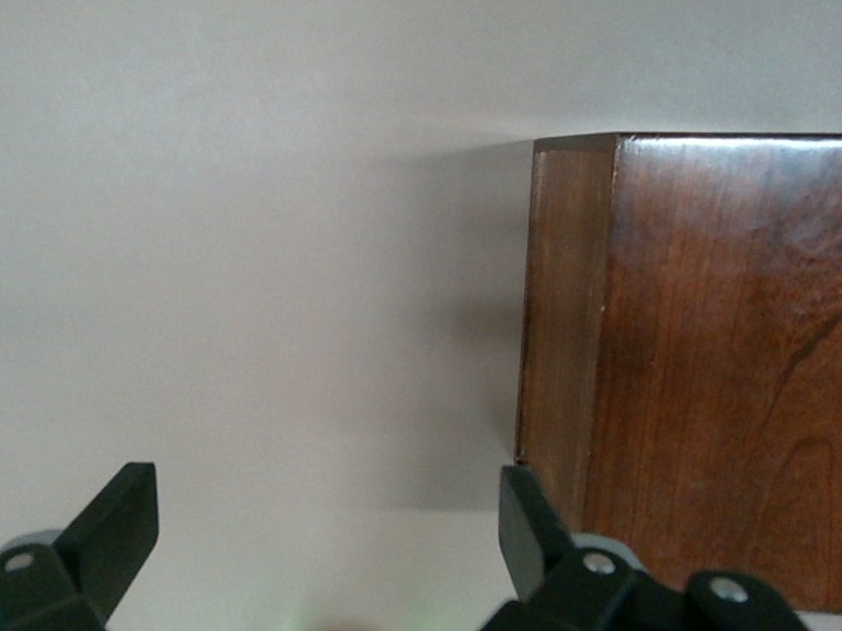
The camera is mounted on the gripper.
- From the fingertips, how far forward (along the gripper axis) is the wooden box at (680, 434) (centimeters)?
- Roughly 23.4cm.
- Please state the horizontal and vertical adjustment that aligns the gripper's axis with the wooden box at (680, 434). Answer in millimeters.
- 229mm right and 69mm down.
